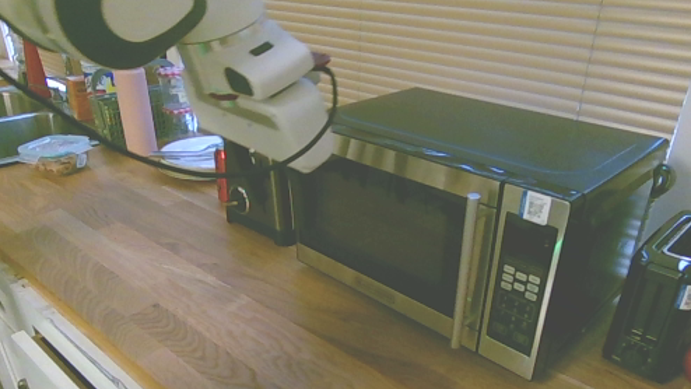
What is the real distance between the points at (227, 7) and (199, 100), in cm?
14.9
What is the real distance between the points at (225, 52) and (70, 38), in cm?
12.3
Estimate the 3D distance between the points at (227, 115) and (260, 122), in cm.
6.1
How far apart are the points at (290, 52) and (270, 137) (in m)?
0.08
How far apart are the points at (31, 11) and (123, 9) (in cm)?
8.2
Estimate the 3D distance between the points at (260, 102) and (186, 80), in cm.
14.9
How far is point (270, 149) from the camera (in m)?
0.53
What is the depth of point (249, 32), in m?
0.47
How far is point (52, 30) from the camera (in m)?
0.39
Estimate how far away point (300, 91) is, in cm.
47.2
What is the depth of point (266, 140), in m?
0.52
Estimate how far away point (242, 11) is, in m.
0.46
